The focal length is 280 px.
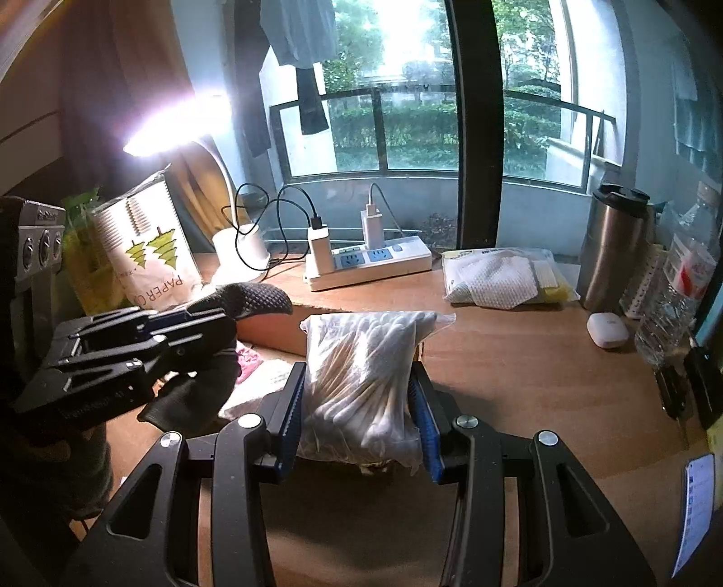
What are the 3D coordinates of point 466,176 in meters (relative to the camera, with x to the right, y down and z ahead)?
(0.183, -0.199, 0.412)

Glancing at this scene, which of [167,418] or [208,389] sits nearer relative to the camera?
[167,418]

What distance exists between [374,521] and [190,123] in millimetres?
453

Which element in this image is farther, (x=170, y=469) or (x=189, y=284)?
(x=189, y=284)

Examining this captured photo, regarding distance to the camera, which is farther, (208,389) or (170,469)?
(208,389)

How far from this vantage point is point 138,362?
9.4 centimetres

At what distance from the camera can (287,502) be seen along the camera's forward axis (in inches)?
6.93

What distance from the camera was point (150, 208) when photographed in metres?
0.320

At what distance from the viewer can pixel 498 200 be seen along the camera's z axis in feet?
1.371

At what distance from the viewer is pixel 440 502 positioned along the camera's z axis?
16.4 cm

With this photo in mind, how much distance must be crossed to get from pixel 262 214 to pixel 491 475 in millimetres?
498

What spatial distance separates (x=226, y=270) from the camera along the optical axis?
457 mm

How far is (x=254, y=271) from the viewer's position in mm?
450

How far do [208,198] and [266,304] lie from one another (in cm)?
38.9

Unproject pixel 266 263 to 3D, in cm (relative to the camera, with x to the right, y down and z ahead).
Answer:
(-15.9, -5.5, 46.9)

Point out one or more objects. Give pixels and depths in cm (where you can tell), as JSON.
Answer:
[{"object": "water bottle", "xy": [677, 289]}, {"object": "wipes packet", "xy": [496, 276], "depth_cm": 32.5}, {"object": "paper cup pack", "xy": [148, 252], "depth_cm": 33.8}, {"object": "wooden desk", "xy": [520, 362], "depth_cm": 25.6}, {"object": "steel tumbler", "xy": [611, 244]}, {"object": "small white case", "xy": [607, 330]}]

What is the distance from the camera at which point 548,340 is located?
26.9cm

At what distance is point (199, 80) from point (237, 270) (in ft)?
1.281
